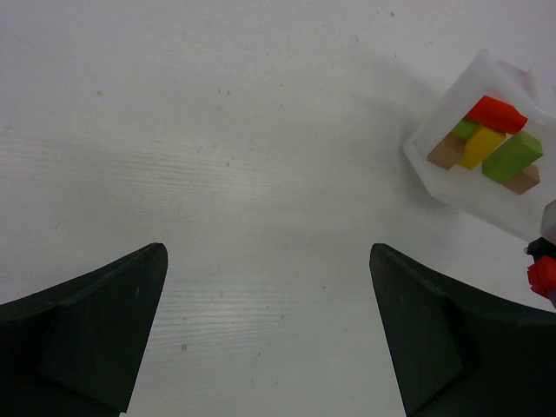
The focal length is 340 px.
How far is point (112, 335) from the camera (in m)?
0.103
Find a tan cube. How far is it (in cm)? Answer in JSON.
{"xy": [448, 152], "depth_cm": 33.3}
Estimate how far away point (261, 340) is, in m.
0.283
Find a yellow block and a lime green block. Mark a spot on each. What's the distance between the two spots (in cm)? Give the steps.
Yellow block: pixel (485, 139), depth: about 32.2 cm
Lime green block: pixel (464, 129), depth: about 32.3 cm
Offset in the image plane: about 2.2 cm
Depth offset = 32.3 - 32.2 = 0.1 cm
Straight-line distance = sqrt(offset in the image plane^2 + depth offset^2) = sqrt(2.2^2 + 0.1^2) = 2.2 cm
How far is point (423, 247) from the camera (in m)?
0.395
